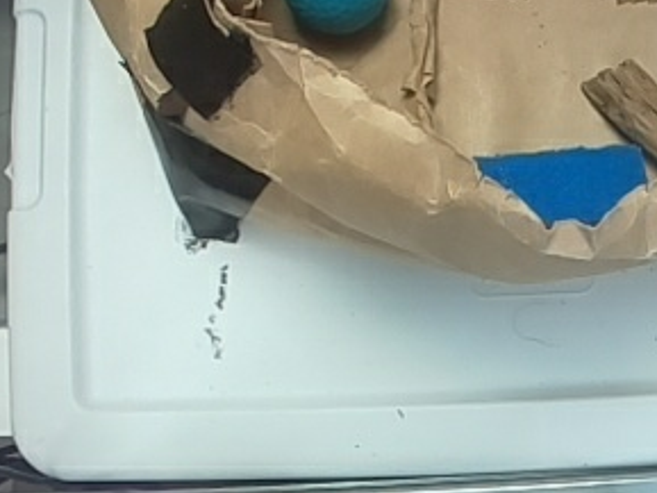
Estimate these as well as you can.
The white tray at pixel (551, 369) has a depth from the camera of 275 millimetres.
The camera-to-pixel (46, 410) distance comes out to 304 millimetres.
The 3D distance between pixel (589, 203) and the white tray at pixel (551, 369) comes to 65 millimetres.
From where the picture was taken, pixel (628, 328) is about 273 millimetres away.
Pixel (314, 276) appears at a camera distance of 294 millimetres.
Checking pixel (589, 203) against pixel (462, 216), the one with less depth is pixel (462, 216).
